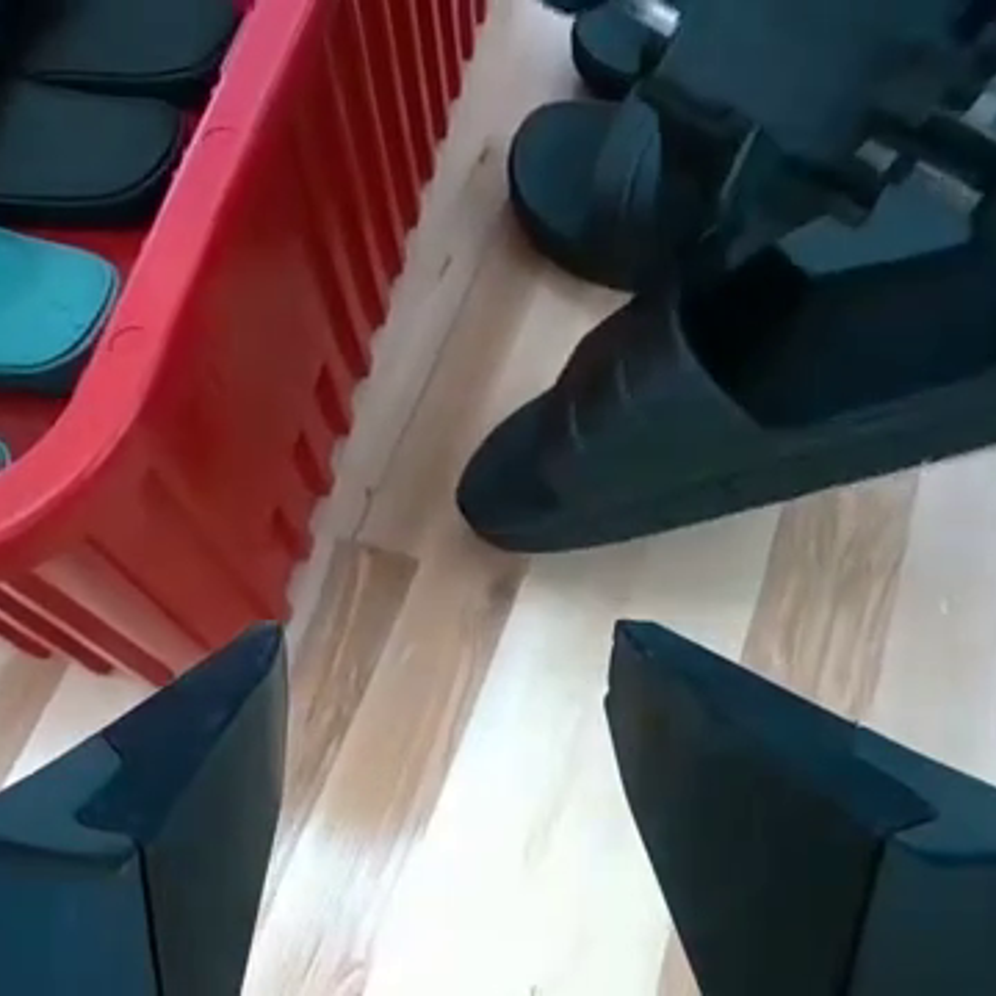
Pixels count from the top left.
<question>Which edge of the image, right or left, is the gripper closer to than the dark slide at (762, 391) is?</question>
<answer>left</answer>
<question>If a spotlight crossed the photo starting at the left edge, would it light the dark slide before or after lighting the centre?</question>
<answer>after</answer>
